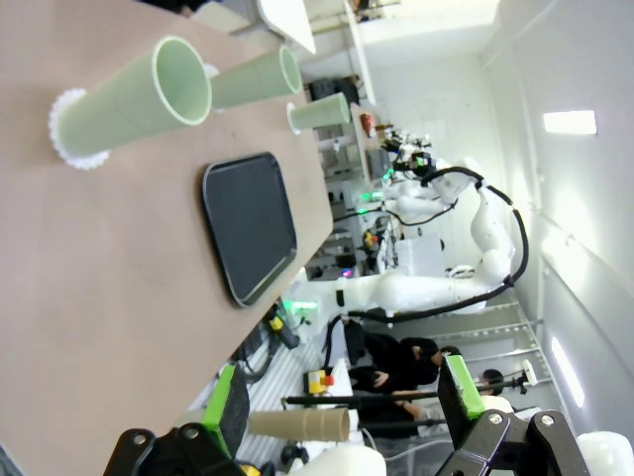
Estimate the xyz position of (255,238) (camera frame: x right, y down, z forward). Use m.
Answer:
(-0.123, -0.011, 0.718)

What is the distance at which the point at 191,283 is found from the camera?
1.684 ft

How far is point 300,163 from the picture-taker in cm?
104.7

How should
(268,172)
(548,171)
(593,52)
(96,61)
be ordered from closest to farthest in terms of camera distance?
(96,61) → (268,172) → (593,52) → (548,171)

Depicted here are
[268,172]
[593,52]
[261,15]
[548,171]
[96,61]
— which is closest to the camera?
[96,61]

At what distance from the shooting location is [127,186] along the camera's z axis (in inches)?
16.10

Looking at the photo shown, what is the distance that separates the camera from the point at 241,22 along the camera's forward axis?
2646mm

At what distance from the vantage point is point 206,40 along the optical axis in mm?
612

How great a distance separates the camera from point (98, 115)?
278mm

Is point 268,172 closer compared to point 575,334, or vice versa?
point 268,172

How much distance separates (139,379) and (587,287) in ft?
11.939

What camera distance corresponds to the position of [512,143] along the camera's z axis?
4.239 meters

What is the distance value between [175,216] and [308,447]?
34.48 inches

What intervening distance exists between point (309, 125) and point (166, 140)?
1.981ft

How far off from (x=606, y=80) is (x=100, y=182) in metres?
3.026

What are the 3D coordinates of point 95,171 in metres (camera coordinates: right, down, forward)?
(-0.256, -0.085, 0.359)

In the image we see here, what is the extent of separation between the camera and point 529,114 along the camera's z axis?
11.439ft

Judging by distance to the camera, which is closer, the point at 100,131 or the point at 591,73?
the point at 100,131

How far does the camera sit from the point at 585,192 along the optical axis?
8.464 ft

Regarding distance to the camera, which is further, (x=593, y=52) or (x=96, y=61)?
(x=593, y=52)

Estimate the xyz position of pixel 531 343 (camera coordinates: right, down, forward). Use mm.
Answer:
(2741, 1266, 3923)

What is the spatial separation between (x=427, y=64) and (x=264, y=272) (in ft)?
16.742

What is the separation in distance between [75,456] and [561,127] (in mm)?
3753
